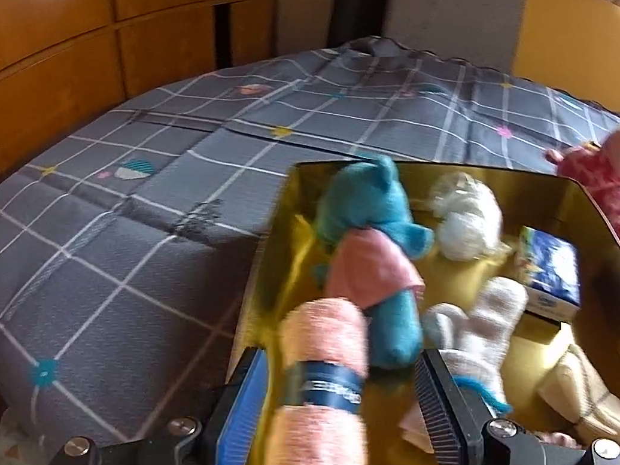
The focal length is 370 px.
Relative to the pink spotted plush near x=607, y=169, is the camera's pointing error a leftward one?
yes
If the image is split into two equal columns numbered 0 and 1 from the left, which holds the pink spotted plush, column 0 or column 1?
column 1
